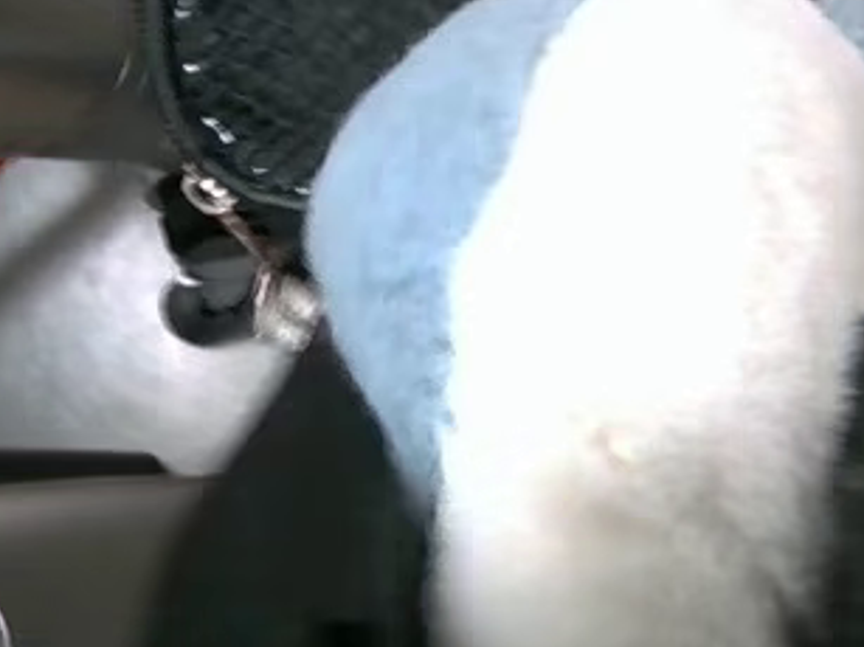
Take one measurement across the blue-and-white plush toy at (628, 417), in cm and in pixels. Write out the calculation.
Actual span ≈ 3.0 cm
Opposite edges: (348, 367), (835, 454)
Span in pixels = √((835 − 348)² + (454 − 367)²) = 495 px
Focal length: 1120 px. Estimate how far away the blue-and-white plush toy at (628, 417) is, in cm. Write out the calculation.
Distance = focal length × actual span ÷ span in pixels = 1120 × 3.0 ÷ 495 = 6.8 cm
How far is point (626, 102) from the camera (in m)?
0.07
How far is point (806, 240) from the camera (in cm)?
6.8
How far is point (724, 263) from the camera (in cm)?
6.5
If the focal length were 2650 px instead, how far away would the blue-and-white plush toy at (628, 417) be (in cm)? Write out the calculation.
Distance = focal length × actual span ÷ span in pixels = 2650 × 3.0 ÷ 495 = 16.1 cm
